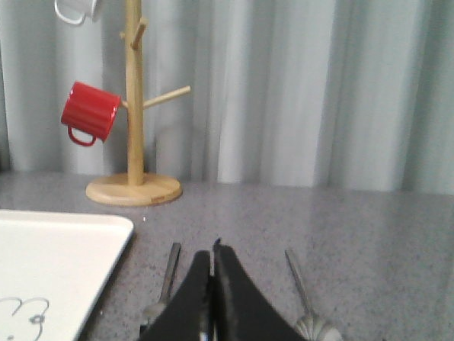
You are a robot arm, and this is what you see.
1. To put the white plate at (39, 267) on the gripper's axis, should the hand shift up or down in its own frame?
down
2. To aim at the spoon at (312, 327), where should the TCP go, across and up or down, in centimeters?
7.8 cm right / 14.5 cm down
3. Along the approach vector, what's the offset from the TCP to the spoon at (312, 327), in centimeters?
13.8 cm
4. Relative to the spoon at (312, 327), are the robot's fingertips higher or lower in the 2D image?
higher
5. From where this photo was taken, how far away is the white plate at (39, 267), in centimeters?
36.2 cm
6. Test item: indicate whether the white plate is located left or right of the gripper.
left
